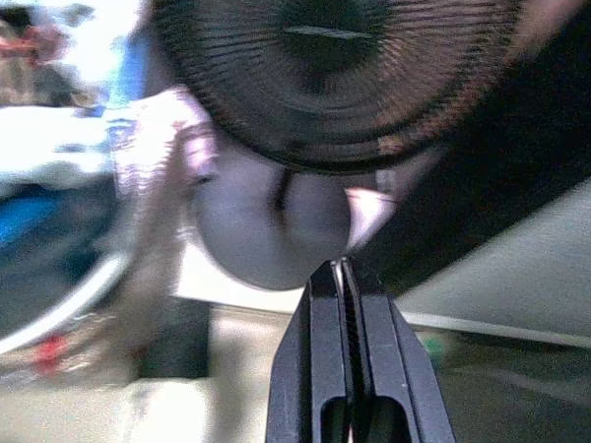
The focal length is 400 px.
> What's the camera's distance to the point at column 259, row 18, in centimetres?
37.3 centimetres.
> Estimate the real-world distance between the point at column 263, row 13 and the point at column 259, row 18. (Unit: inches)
0.2 inches.
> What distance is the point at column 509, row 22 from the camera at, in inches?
13.7 inches.
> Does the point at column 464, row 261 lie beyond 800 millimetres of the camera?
No.
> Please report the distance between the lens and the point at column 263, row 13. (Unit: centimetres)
37.0 centimetres.
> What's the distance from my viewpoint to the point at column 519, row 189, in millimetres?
350 millimetres.
